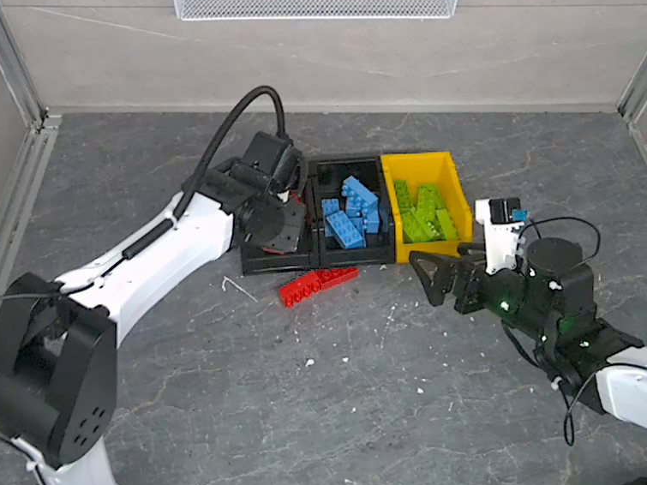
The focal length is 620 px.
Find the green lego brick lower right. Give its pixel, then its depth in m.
(446, 227), 1.019 m
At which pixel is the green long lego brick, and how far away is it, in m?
(427, 198), 1.051 m
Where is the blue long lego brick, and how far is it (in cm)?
(352, 239), 99.7 cm
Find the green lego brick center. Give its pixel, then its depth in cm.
(419, 225), 103.4 cm
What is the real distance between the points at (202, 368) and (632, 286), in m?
0.68
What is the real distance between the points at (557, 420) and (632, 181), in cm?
48.8
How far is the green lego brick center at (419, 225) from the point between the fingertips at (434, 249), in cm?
18.0
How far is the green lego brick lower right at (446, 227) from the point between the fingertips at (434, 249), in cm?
17.3
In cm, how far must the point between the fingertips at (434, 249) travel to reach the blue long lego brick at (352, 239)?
17.4
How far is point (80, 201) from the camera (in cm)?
109.9
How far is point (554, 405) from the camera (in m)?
0.87
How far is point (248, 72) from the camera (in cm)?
118.9
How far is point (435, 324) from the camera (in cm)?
94.7
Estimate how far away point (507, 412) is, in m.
0.86
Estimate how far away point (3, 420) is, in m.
0.49
